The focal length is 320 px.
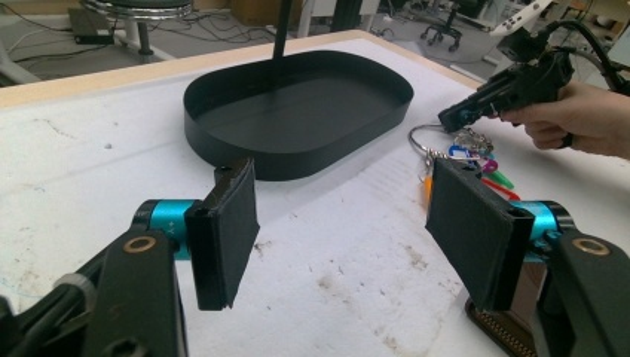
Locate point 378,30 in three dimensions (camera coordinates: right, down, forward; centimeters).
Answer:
(55.3, -130.3, 283.0)

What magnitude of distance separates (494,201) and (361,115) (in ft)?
1.059

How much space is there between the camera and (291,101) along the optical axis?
0.379 metres

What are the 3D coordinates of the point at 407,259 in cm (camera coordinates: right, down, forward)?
(6.8, 6.0, 23.8)

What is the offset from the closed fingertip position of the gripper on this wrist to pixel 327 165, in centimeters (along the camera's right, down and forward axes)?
(0.2, -1.9, 18.4)

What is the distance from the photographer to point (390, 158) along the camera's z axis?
1.096 feet

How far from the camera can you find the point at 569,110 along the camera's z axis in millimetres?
340

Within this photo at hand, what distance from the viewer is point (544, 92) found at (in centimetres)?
34.1

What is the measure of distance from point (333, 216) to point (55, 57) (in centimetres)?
196.2

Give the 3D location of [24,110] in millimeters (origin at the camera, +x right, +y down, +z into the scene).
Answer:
(-252, -59, 277)

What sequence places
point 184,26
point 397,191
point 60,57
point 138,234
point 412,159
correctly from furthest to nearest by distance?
point 184,26 → point 60,57 → point 412,159 → point 397,191 → point 138,234

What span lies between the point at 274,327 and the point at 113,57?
198.4cm

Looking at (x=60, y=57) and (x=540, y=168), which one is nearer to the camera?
(x=540, y=168)

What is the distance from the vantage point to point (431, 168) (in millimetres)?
335

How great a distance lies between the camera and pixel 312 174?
289 mm

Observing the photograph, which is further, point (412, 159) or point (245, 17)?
point (245, 17)

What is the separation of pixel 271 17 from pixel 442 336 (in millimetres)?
2701

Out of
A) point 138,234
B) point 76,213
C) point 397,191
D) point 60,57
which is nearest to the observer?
point 138,234

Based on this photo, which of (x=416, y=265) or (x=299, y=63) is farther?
(x=299, y=63)

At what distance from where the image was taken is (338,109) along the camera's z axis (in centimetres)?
39.0

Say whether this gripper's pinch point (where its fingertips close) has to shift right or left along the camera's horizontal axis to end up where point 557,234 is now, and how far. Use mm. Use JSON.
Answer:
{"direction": "right", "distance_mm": 47}

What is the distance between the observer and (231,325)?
178mm

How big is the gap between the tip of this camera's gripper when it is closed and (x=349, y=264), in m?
0.124

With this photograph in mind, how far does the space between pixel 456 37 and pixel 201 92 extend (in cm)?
345.2

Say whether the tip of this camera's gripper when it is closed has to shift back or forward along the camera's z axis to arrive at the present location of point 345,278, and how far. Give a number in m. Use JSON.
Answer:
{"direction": "forward", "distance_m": 0.102}

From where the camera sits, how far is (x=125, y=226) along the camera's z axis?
8.31 inches

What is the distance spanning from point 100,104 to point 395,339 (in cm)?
32.3
